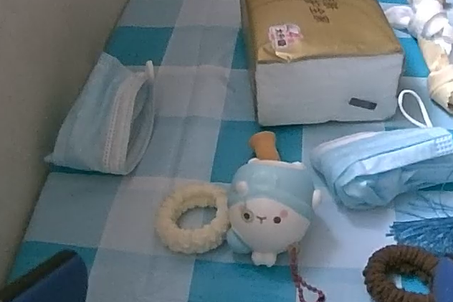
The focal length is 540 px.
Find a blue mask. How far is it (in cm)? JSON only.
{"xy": [107, 128], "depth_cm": 31.7}
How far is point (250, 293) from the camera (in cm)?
26.3
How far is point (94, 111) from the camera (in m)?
0.325
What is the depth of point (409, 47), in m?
0.419
